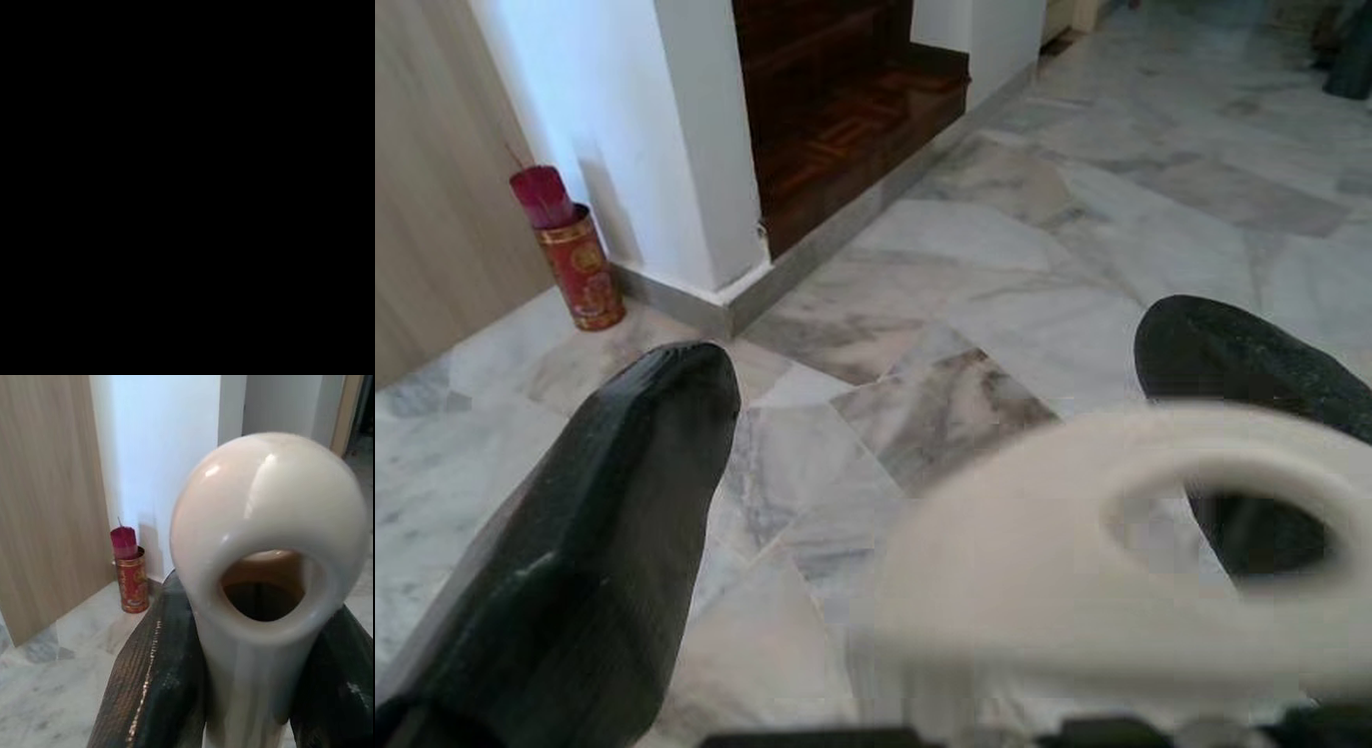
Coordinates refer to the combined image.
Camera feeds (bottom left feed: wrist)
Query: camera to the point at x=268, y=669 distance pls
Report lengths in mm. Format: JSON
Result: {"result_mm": 62}
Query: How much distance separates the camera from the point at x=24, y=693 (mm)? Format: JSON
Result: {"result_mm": 982}
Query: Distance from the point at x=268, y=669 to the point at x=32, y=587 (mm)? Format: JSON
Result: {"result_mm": 1146}
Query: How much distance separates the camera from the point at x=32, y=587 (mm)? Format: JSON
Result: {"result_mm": 1098}
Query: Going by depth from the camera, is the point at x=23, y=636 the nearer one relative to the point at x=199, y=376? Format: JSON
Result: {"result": false}
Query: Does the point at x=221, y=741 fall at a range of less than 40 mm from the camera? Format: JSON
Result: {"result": false}
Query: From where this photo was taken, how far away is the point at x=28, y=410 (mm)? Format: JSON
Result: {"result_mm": 938}
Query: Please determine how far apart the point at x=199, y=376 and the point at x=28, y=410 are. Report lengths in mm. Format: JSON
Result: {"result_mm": 460}
